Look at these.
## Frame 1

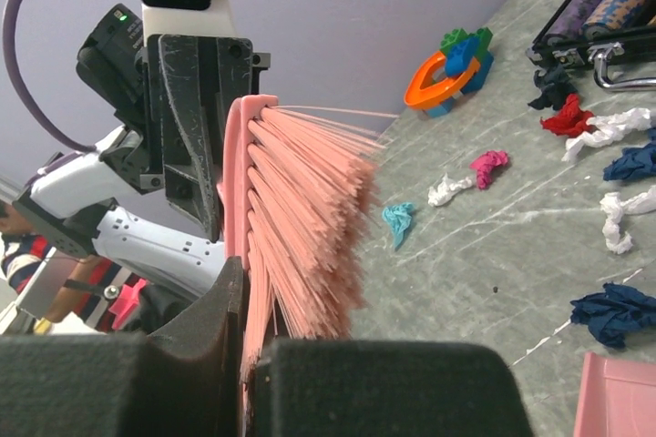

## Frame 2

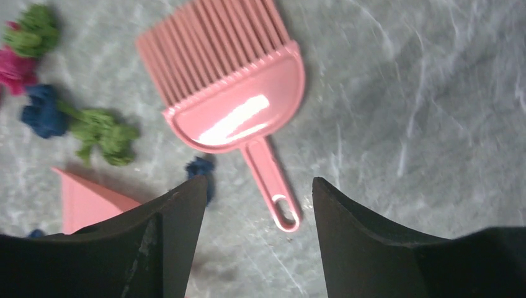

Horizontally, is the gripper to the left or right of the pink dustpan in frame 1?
left
